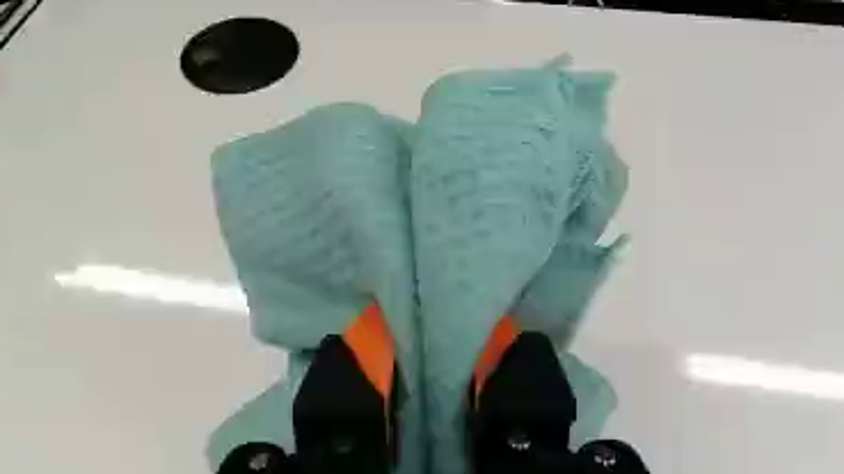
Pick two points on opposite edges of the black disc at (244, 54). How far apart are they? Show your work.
Real size ≈ 8.6 cm
Endpoints: (181, 54), (296, 54)
Apparent size = 296 - 181 = 115 px
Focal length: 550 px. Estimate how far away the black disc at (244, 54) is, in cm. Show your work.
Distance = focal length · real size / apparent size = 550 · 8.6 / 115 = 41.1 cm
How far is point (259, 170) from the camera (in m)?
0.203
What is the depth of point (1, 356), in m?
0.275
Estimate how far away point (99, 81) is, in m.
0.392
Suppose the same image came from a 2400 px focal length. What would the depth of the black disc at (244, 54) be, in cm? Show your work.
Distance = focal length · real size / apparent size = 2400 · 8.6 / 115 = 179.5 cm
